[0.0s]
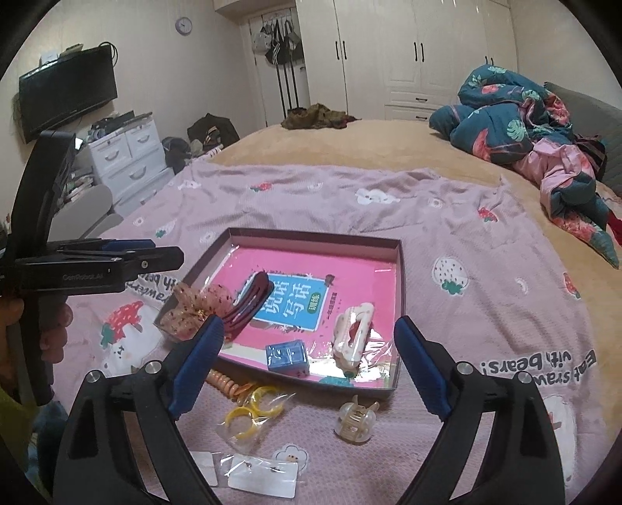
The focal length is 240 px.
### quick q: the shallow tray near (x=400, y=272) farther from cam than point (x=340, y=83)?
no

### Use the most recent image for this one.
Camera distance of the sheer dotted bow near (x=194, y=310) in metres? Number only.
0.294

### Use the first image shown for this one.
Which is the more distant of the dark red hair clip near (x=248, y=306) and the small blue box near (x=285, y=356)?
dark red hair clip

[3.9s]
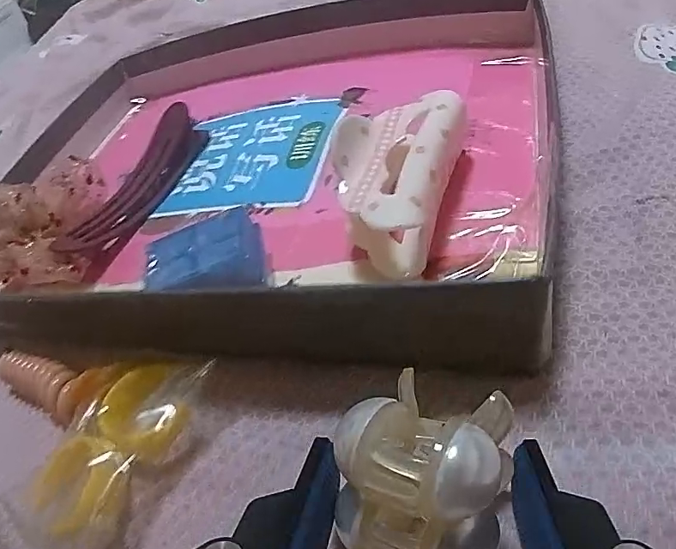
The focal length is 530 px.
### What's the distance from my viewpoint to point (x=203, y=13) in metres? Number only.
0.449

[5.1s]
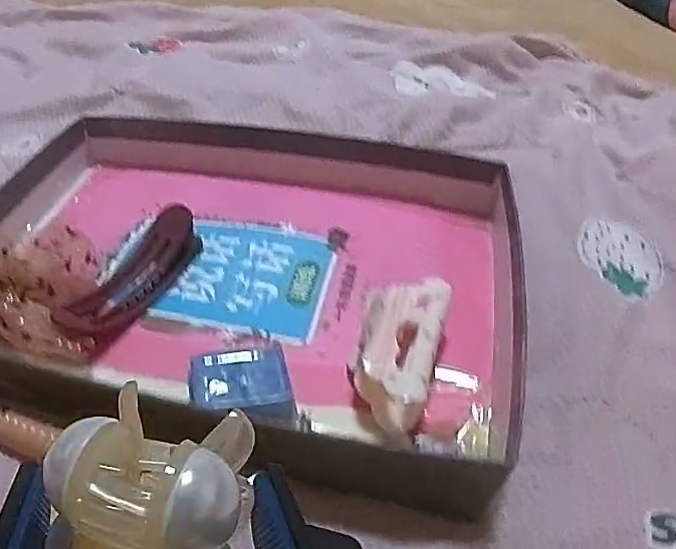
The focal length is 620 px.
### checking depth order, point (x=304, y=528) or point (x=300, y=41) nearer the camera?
point (x=304, y=528)

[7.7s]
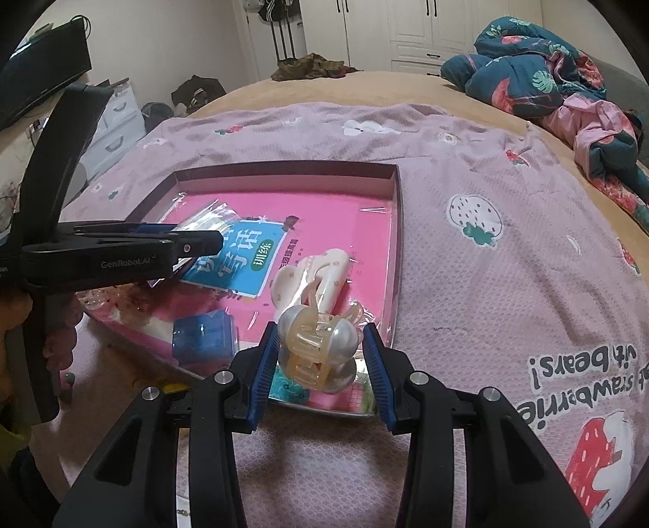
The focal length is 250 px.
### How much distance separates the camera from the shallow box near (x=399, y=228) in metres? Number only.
0.181

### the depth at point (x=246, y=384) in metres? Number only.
0.075

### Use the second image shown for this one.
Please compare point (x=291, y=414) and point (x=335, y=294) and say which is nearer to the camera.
point (x=335, y=294)

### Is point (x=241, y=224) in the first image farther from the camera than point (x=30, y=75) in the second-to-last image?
no

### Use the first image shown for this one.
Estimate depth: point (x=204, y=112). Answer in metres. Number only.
2.048

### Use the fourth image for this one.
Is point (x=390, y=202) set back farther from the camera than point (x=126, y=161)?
no

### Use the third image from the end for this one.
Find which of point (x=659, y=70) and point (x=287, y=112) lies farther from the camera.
point (x=287, y=112)

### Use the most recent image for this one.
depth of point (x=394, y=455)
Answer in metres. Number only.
0.106

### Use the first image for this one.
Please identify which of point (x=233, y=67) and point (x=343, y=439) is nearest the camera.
point (x=343, y=439)

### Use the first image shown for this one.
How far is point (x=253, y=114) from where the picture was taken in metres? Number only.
2.926

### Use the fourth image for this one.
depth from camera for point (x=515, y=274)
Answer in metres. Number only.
0.164

